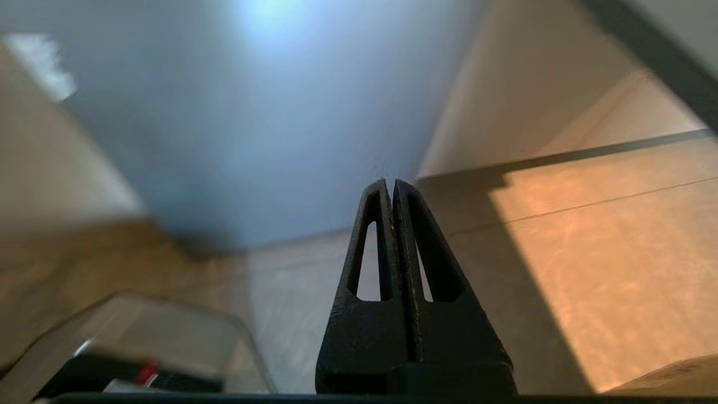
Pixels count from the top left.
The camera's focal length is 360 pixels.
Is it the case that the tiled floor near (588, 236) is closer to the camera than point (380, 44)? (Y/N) N
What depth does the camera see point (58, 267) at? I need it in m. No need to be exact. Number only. 0.94
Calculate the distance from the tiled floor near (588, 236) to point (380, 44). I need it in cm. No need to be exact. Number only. 98
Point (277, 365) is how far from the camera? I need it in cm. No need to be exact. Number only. 88
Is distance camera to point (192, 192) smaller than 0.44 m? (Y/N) N
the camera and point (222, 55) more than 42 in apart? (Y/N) N
